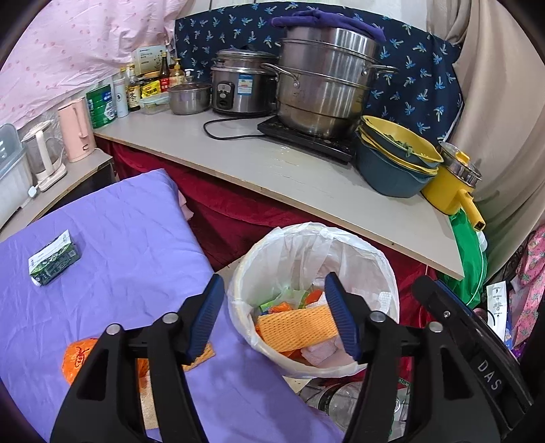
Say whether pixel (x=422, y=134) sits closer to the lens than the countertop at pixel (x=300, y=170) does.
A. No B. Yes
A
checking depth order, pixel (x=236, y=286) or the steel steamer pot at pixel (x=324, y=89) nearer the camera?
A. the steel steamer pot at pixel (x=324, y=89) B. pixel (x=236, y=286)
B
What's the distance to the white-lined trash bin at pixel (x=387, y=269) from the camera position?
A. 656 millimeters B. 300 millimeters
B
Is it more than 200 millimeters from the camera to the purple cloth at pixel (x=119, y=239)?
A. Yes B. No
A
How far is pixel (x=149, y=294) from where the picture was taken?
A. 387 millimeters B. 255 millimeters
B
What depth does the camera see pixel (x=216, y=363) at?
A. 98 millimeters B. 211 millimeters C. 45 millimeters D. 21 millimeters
B
